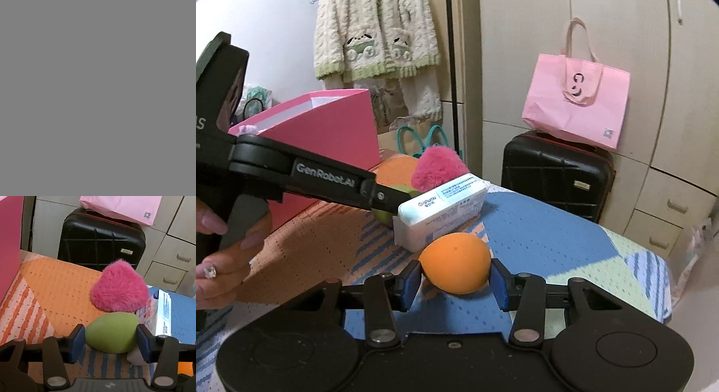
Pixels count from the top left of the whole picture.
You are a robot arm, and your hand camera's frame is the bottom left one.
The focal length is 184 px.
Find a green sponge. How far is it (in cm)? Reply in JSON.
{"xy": [112, 332], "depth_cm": 15.1}
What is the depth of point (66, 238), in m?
0.714
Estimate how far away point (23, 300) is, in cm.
18.7
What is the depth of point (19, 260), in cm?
20.8
